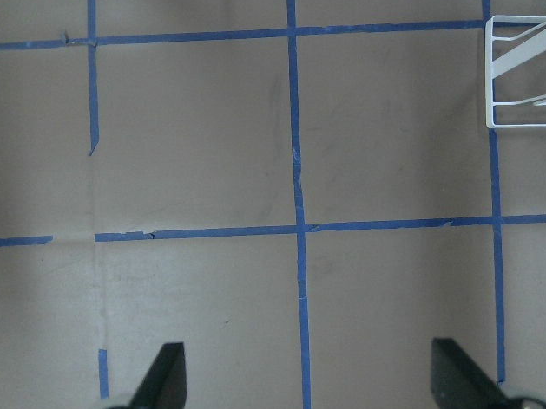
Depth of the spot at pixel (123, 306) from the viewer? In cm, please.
49.1 cm
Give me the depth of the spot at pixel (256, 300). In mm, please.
489 mm
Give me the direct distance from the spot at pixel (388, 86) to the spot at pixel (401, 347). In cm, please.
31.6 cm
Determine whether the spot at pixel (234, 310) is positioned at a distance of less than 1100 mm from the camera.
Yes
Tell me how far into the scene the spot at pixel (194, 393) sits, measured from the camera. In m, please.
0.490 m
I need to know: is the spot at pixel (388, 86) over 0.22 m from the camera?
Yes
